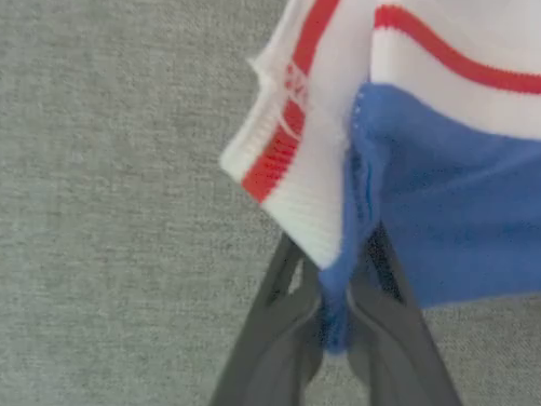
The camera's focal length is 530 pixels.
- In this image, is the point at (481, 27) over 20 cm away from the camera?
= Nope
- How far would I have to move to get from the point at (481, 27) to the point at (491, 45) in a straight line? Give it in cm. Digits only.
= 0.5
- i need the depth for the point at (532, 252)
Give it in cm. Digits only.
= 12.6
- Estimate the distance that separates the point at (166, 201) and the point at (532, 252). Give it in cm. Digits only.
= 8.9
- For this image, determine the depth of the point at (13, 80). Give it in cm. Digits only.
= 12.6
